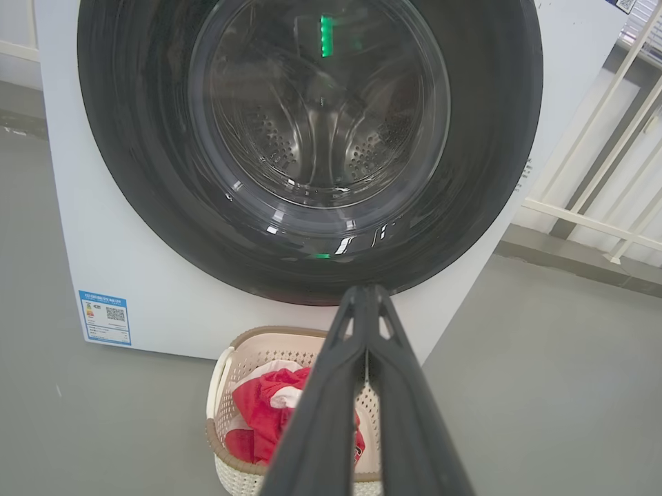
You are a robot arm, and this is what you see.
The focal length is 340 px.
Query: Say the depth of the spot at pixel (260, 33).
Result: The depth is 40.8 centimeters.
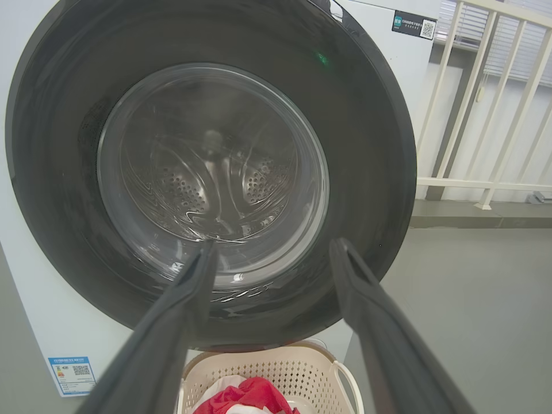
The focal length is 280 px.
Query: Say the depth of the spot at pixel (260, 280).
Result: The depth is 47.0 centimeters.
